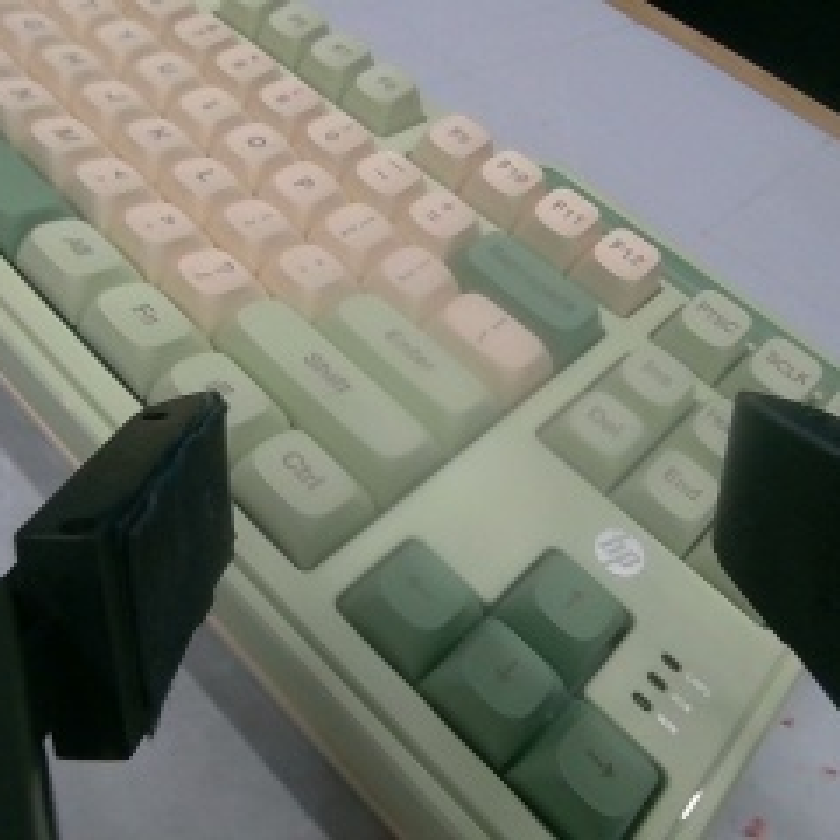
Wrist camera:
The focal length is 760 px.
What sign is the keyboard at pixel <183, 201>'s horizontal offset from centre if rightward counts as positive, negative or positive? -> negative
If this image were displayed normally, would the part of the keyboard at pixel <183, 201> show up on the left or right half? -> left
